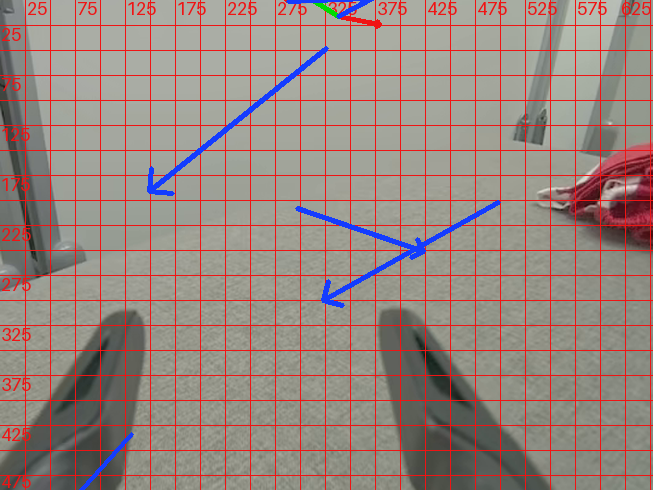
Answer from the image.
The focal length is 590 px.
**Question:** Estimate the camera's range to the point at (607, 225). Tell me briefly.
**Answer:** Roughly 0.386 m.

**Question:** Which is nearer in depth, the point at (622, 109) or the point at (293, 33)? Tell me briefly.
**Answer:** the point at (293, 33)

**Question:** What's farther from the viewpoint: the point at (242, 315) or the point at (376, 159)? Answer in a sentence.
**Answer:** The point at (376, 159) sits farther back.

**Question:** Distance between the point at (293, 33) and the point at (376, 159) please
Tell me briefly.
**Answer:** Roughly 0.274 m in a straight line.

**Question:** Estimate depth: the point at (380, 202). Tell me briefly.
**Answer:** Close to 0.420 m.

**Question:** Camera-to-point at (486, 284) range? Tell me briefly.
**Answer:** 0.305 m, roughly.

